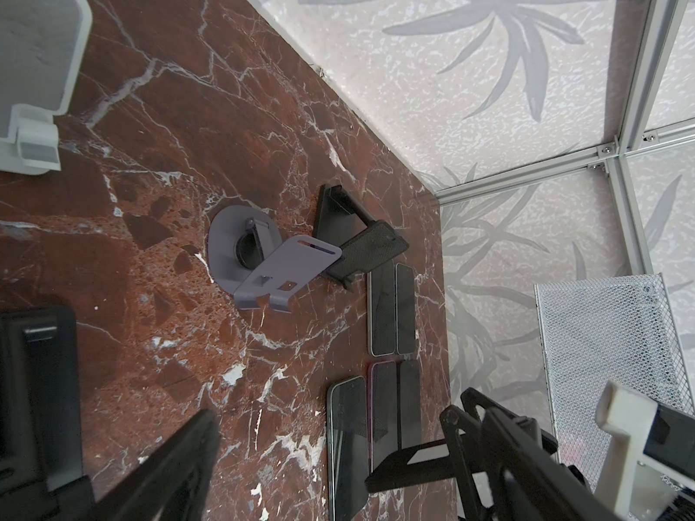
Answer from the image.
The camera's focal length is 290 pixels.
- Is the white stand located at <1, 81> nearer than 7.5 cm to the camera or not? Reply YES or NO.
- NO
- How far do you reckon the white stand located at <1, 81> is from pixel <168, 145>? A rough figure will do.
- roughly 10 cm
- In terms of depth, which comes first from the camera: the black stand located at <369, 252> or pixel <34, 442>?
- pixel <34, 442>
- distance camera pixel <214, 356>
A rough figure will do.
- Somewhere near 25 cm.
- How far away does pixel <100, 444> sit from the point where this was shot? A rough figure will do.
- Depth: 18 cm.
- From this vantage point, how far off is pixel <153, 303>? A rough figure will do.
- 22 cm, roughly.
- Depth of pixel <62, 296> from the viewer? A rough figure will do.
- The depth is 18 cm.
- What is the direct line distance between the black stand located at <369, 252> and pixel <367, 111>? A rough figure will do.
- approx 32 cm
